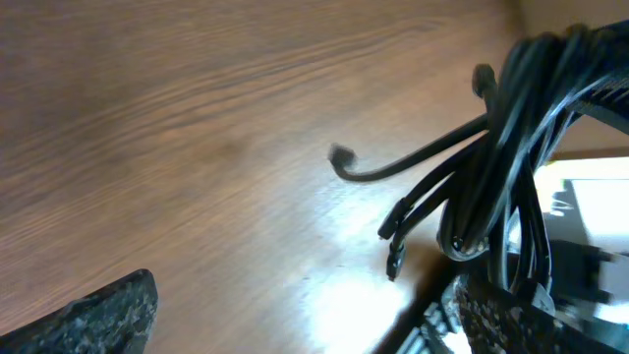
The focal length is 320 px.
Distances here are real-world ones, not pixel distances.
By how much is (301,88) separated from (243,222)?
0.501 feet

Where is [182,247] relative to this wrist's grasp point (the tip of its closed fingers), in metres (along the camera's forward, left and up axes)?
(0.163, 0.107, -0.023)

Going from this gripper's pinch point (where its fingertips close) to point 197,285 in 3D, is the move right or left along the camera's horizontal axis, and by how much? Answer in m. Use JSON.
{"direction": "left", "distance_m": 0.097}

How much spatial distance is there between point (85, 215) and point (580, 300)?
0.48 metres

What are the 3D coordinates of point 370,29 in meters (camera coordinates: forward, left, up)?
(0.413, -0.071, 0.191)

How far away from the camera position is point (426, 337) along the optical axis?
0.40m

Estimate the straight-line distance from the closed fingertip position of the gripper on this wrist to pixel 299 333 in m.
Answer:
0.25

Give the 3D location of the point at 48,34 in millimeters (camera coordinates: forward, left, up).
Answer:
(218, 183, 98)

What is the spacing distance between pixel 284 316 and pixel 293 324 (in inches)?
0.56

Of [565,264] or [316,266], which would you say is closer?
[316,266]

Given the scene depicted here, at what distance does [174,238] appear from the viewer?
255mm

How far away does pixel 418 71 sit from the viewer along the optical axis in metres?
0.47

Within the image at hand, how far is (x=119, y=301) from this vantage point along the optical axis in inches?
2.98

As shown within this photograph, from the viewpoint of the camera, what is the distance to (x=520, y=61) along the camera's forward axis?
0.318 feet

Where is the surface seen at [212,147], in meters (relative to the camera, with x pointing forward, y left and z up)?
(0.279, 0.090, 0.027)

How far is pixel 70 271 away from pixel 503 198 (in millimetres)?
260

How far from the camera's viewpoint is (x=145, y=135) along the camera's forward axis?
0.815ft

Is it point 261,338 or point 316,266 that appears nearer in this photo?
point 261,338

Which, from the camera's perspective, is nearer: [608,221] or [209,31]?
[209,31]

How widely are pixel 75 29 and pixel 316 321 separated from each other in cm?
32.6

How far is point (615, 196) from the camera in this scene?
7.082 feet

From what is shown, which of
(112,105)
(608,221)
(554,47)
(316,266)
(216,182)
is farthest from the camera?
(608,221)

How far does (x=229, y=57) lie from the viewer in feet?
0.97

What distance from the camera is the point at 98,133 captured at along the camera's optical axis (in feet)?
0.76

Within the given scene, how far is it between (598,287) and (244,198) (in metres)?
0.39

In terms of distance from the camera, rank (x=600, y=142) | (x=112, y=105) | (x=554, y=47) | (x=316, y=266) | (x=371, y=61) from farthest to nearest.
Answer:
(x=600, y=142)
(x=371, y=61)
(x=316, y=266)
(x=112, y=105)
(x=554, y=47)

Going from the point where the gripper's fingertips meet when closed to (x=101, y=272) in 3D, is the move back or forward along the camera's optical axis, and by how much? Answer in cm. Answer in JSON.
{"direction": "forward", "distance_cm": 12.9}
